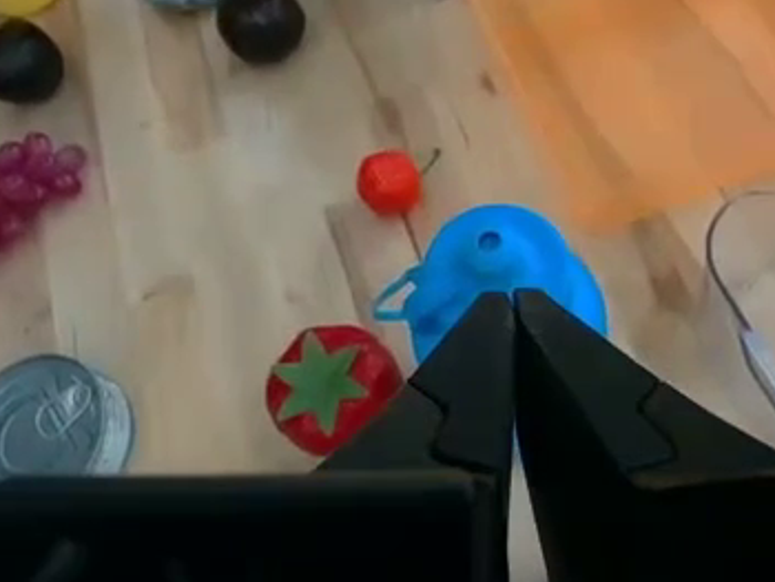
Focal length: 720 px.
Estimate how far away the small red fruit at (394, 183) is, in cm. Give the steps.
Physical span: about 3.7 cm
Edge pixels: (357, 183), (421, 183)
Span in the image = 421 - 357 = 64 px
Depth = focal length * physical span / span in the image = 720 * 3.7 / 64 = 41.6 cm
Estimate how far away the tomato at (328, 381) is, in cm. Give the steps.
Physical span: about 6.1 cm
Edge pixels: (277, 427), (377, 339)
Span in the image = sqrt((377 - 277)^2 + (427 - 339)^2) = 133 px
Depth = focal length * physical span / span in the image = 720 * 6.1 / 133 = 33.0 cm
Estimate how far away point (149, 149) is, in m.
0.487
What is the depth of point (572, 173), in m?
0.437
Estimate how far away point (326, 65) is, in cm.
49.9
